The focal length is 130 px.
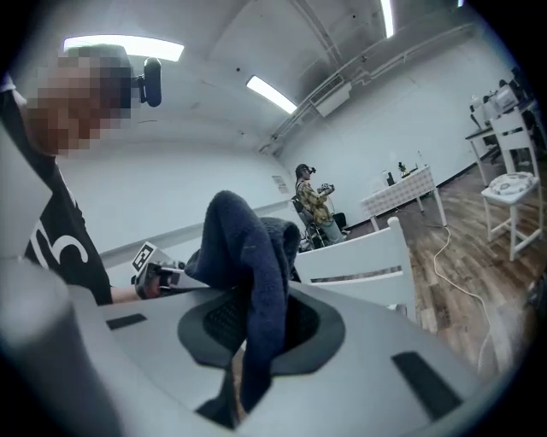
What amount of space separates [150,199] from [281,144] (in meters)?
3.422

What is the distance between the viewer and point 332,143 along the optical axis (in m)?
2.755

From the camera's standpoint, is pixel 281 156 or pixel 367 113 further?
pixel 281 156

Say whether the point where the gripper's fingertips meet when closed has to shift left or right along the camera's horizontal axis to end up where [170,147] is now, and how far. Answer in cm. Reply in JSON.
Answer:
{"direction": "left", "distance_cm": 162.4}

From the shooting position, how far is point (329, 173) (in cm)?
299.2

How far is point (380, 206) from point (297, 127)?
311.4 cm

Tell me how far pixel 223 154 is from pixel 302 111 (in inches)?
80.59

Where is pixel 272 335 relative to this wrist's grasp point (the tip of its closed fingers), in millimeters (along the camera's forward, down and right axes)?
(-53, 8, 9)

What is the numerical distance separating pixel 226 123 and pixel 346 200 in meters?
3.125

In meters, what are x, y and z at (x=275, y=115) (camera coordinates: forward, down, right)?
(2.481, -2.323, 0.151)

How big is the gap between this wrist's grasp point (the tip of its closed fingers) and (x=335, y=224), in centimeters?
163.1

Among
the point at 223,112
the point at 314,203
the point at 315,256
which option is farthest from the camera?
the point at 223,112

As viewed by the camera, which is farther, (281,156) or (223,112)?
(281,156)

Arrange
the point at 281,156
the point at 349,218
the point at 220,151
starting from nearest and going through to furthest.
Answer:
the point at 220,151 < the point at 349,218 < the point at 281,156

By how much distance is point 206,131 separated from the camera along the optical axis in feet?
6.513

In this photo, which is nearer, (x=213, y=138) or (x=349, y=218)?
(x=213, y=138)

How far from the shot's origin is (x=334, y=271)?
0.326m

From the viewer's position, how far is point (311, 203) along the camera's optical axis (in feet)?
5.115

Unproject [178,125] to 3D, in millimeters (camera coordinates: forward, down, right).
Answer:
(1567, -1508, -1466)

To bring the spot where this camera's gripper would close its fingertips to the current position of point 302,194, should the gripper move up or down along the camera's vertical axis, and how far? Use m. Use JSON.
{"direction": "up", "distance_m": 0.358}

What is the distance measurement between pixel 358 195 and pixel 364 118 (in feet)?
6.039

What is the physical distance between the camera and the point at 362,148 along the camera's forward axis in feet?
7.701

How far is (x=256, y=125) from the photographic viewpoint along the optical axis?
2.509m

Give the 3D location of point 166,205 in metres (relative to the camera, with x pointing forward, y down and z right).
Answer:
(1.400, -0.165, -1.312)

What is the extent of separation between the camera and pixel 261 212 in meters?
2.566

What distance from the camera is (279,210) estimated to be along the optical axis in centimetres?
298.5

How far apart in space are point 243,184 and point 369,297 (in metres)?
2.447
